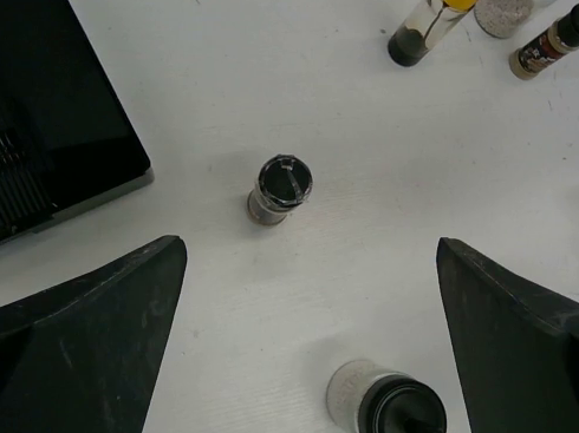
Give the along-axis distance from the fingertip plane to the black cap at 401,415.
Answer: 6mm
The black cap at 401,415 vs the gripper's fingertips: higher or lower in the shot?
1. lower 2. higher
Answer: 1.
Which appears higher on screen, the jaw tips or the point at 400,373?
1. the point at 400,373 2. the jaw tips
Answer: 2.
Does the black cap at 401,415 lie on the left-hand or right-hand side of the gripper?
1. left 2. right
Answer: 2.
